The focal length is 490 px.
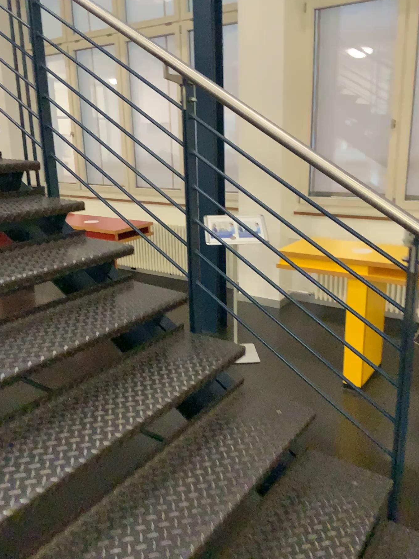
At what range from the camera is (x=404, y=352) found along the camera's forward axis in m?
1.63

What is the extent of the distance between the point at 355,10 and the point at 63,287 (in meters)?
3.71

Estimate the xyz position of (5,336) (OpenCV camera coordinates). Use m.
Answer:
(-0.67, 0.18, 1.61)

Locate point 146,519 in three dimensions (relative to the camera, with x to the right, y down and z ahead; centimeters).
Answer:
(-16, 63, 130)

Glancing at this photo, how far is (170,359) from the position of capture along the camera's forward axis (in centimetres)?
183

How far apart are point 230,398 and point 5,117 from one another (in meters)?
1.82

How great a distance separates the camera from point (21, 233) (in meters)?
2.24

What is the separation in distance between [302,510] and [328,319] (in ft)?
8.62

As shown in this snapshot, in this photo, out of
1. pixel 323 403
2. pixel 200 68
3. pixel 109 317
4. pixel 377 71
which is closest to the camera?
pixel 109 317

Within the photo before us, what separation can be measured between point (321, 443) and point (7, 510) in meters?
1.89

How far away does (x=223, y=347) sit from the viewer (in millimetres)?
2039

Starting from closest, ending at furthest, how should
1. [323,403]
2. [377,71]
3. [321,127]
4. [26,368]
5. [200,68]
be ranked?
[26,368] → [323,403] → [200,68] → [377,71] → [321,127]

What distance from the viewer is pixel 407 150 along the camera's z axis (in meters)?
4.16

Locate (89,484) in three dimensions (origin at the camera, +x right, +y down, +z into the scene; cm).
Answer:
(-57, 97, 235)

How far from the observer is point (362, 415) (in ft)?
9.49

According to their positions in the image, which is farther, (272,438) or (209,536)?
(272,438)

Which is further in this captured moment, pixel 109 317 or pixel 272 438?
pixel 109 317

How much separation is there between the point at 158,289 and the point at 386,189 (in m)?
2.95

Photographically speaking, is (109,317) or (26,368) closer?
(26,368)

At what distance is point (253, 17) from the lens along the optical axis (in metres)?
4.22

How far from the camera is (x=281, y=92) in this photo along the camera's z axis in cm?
450

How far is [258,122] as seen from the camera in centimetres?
152

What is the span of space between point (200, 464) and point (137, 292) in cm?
79
